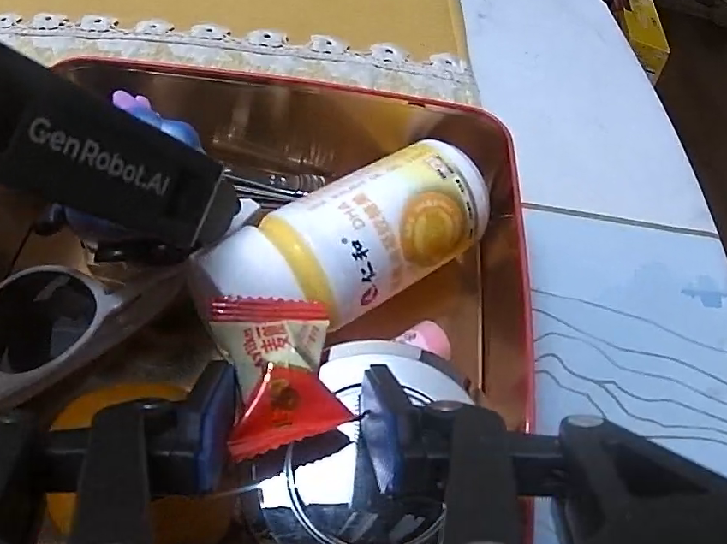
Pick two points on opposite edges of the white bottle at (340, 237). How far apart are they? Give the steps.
Actual size ≈ 4.1 cm
Edges: (316, 192), (377, 304)
Apparent size = sqrt((377 - 316)^2 + (304 - 192)^2) = 128 px
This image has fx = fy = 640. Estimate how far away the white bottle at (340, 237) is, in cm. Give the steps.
Depth = focal length * actual size / apparent size = 640 * 4.1 / 128 = 20.5 cm
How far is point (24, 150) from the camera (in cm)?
8.9
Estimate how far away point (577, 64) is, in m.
0.37
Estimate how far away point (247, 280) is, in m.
0.18
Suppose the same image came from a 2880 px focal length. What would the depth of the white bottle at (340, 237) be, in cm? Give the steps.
Depth = focal length * actual size / apparent size = 2880 * 4.1 / 128 = 92.2 cm
